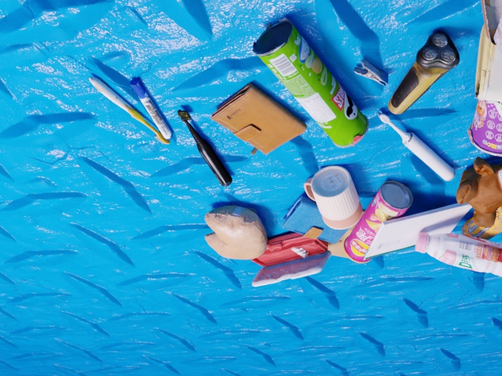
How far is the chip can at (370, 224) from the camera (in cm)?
128.3
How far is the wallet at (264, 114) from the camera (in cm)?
107.8
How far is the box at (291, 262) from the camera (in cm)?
141.9
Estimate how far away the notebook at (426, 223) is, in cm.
128.9
